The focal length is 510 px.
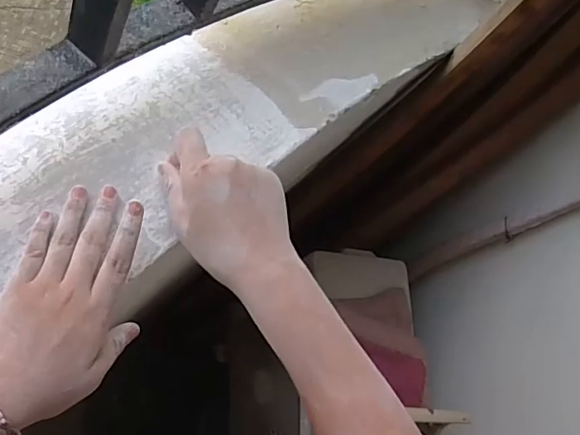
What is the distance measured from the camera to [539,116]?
3.065 feet

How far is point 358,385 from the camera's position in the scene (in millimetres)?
342

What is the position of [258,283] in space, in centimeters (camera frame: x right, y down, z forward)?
(-2.2, 4.6, 35.3)

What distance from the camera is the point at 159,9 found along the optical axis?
15.54 inches

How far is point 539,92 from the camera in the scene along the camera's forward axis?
89.7cm

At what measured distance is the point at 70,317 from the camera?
30.7cm

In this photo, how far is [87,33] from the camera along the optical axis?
32.4cm

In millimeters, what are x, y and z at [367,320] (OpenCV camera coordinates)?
(151, 184, 942)

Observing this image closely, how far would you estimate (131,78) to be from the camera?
449 millimetres

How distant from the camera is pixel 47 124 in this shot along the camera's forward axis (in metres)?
0.39

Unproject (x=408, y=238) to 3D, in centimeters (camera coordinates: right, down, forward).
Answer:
(26.8, 3.7, 111.5)

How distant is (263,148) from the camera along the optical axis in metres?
0.48
